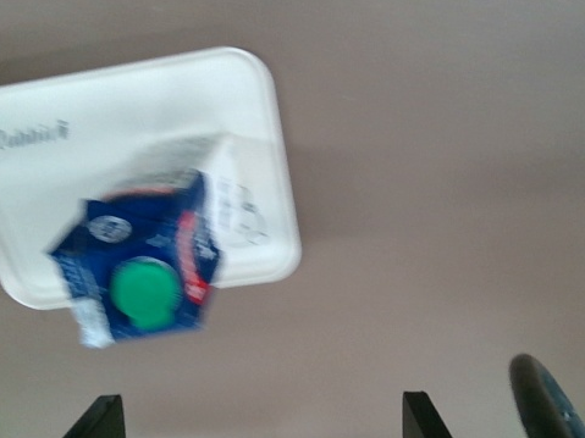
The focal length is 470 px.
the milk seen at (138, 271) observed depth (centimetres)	24.7
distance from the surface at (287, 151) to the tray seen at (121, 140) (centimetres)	14.9
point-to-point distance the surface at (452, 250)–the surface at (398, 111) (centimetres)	14.9
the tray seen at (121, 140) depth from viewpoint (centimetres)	42.6
